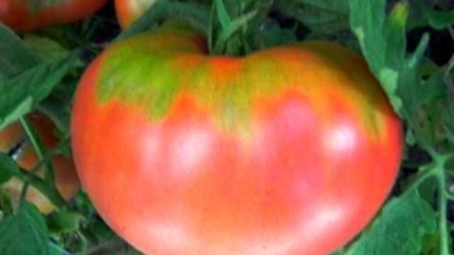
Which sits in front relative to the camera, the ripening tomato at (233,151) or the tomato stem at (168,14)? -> ripening tomato
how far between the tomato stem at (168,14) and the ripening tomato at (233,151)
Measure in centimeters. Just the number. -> 11.6
